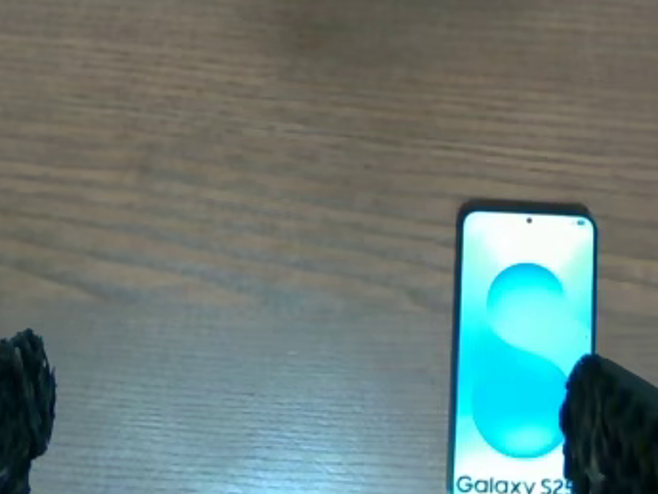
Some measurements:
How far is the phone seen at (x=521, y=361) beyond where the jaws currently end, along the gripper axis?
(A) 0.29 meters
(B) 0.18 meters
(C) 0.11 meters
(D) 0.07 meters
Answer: B
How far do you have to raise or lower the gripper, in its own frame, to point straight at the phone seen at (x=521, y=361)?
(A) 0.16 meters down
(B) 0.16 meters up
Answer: A
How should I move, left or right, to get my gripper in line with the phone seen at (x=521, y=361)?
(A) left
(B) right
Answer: B
